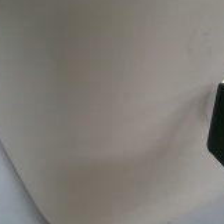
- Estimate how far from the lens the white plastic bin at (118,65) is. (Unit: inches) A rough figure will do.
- 4 inches
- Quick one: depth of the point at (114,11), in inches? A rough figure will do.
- 3 inches
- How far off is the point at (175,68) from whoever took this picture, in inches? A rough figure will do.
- 4 inches
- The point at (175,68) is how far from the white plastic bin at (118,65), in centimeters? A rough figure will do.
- 2 centimeters
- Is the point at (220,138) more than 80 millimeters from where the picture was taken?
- yes
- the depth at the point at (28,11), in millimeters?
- 110 millimeters
